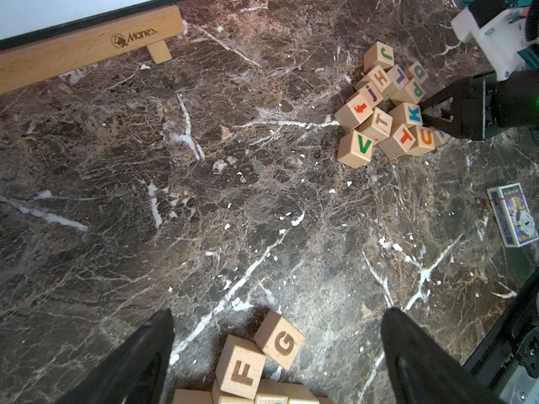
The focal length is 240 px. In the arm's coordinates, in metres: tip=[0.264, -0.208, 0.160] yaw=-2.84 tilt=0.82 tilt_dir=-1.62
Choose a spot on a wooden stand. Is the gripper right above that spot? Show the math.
Wooden stand: at (7, 78)
Going straight down, the gripper lands at: (220, 285)
Gap right in the picture ≈ -0.158 m
Gap up in the picture ≈ 0.132 m
Picture right, in the arm's axes = (cos(yaw), sin(yaw)) = (cos(-2.84), sin(-2.84)) = (-0.955, -0.297)
Picture up, in the arm's axes = (-sin(yaw), cos(yaw)) = (0.297, -0.955)
Move = gap right · picture right + gap up · picture up = -0.158 · (-0.955, -0.297) + 0.132 · (0.297, -0.955) = (0.190, -0.079) m
Goal = tip + move = (0.264, -0.208) + (0.190, -0.079) = (0.454, -0.287) m
Length of the move = √(0.190² + (-0.079)²) = 0.206 m
Lined up (within 0.02 m)? 0.206 ≥ 0.02, so no
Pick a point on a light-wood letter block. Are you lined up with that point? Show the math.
Light-wood letter block: at (355, 150)
Going straight down, the gripper lands at: (220, 285)
Gap right in the picture ≈ 0.143 m
Gap up in the picture ≈ 0.137 m
Picture right, in the arm's axes = (cos(yaw), sin(yaw)) = (cos(-2.84), sin(-2.84)) = (-0.955, -0.297)
Picture up, in the arm's axes = (-sin(yaw), cos(yaw)) = (0.297, -0.955)
Move = gap right · picture right + gap up · picture up = 0.143 · (-0.955, -0.297) + 0.137 · (0.297, -0.955) = (-0.096, -0.173) m
Goal = tip + move = (0.264, -0.208) + (-0.096, -0.173) = (0.168, -0.381) m
Length of the move = √((-0.096)² + (-0.173)²) = 0.198 m
Lined up (within 0.02 m)? 0.198 ≥ 0.02, so no
